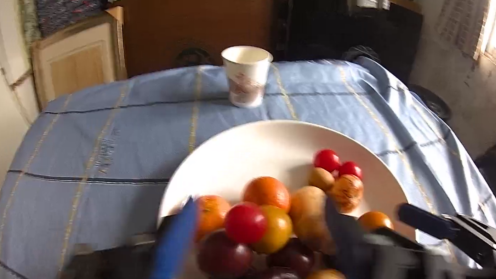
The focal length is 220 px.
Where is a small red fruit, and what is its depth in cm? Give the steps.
Position in the image: (325, 158)
Edges: (315, 155), (339, 164)
Apparent size = sqrt((339 - 315)^2 + (164 - 155)^2) = 26 px
Actual size: about 3.0 cm
Depth = focal length * actual size / apparent size = 220 * 3.0 / 26 = 25.4 cm
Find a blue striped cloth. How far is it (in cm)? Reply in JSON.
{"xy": [89, 173], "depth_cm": 23.2}
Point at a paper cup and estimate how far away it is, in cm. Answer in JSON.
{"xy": [247, 64], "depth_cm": 29.3}
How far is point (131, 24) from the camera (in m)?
0.85
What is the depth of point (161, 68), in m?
1.05
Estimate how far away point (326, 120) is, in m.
0.34
